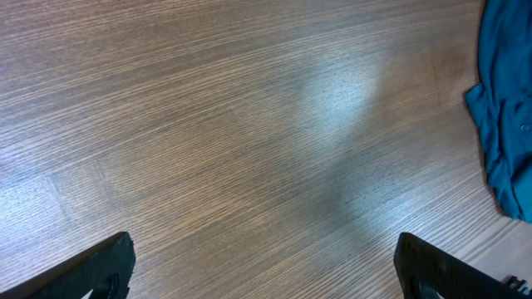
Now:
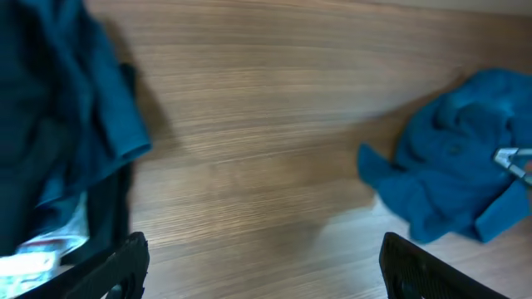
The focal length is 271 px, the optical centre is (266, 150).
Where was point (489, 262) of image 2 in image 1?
[471, 188]
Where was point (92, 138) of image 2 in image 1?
out of view
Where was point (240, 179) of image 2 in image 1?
[116, 183]
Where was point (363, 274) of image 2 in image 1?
[329, 253]
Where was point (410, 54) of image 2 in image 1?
out of view
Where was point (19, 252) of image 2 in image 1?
out of view
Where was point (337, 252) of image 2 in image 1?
[290, 238]
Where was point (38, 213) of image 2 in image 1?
out of view
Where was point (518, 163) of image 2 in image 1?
moved
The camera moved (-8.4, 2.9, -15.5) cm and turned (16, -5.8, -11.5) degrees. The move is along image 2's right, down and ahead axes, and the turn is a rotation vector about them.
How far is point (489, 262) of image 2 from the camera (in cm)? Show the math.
Match in image 1: (471, 188)
Lens distortion: small
With the camera's turn undone = (471, 188) rotated by (-16, 5.8, 11.5) degrees = (522, 332)
Disparity in y = 332 - 262 = 70 px
Pixels from centre = 332 - 150 = 182 px
Depth = (focal length * move down - pixels from centre * move ahead) / disparity = (271 * 2.9 - 182 * (-15.5)) / 70 = (785.9 - (-2821)) / 70 = 3606.9 / 70 = 51.5 cm
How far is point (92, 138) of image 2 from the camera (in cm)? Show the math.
Match in image 1: out of view, so can't triangulate
Depth ≈ 29.1 cm
